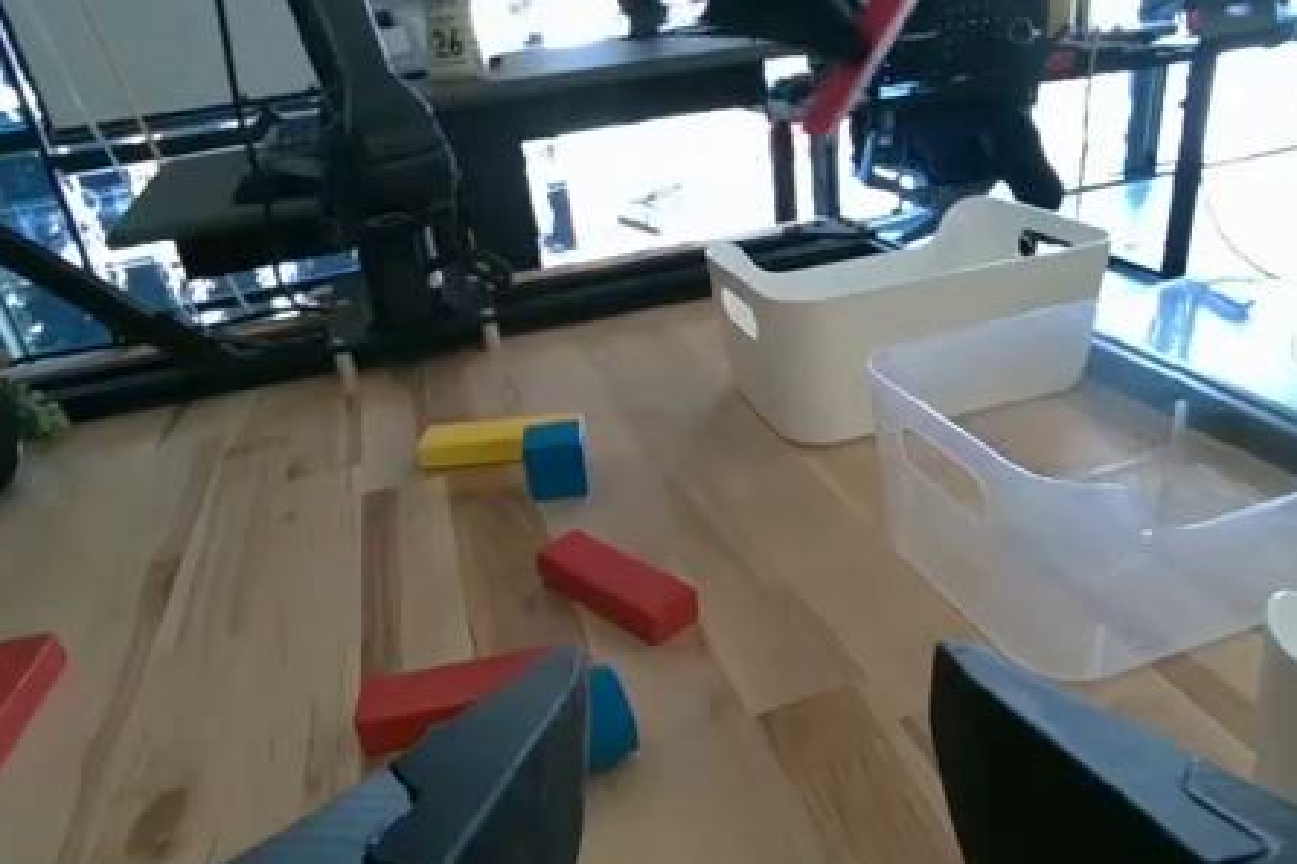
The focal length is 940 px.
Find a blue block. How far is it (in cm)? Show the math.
Location: (556, 440)
Edges: (551, 426), (558, 498)
Size in pixels = √((558 − 551)² + (498 − 426)²) = 72 px
Real size ≈ 3.7 cm
Distance = focal length × real size ÷ size in pixels = 940 × 3.7 ÷ 72 = 48.3 cm
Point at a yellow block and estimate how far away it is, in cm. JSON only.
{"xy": [478, 443], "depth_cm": 51.5}
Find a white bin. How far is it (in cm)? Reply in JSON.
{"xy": [1100, 528], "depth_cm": 28.6}
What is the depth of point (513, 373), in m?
0.65
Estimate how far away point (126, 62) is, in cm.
287.0
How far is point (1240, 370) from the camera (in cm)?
44.2
